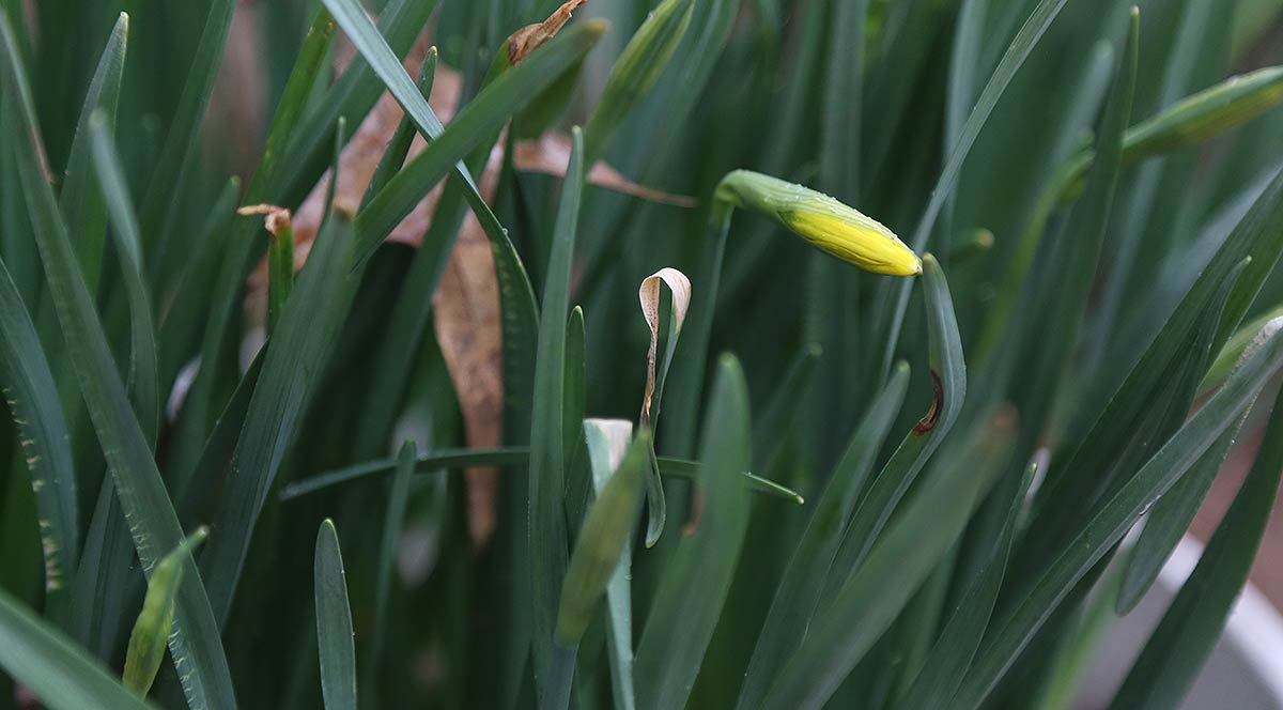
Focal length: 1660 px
Input: What's the actual width across the yellow daffodil bud?
Output: 11 millimeters
Input: What's the actual width across the brown dried leaf fragment near 653,321?
Output: 8 millimeters
Input: What's your best estimate of how long the brown dried leaf fragment near 653,321 is?
Output: 33 millimeters
